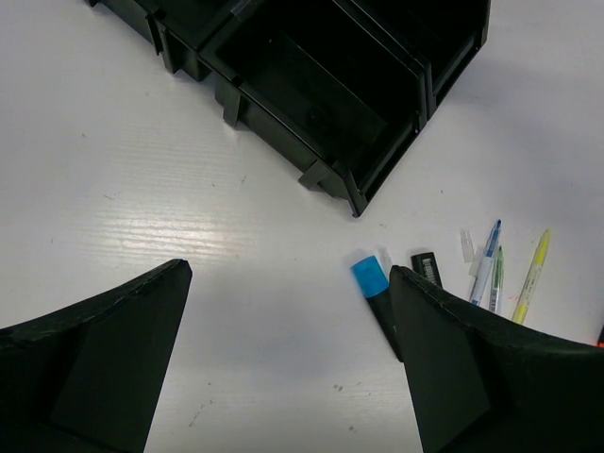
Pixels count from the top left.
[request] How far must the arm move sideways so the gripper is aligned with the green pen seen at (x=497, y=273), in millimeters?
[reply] About 214 mm right.
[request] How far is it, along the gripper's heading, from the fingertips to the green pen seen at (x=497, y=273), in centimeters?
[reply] I'd say 13.4 cm.
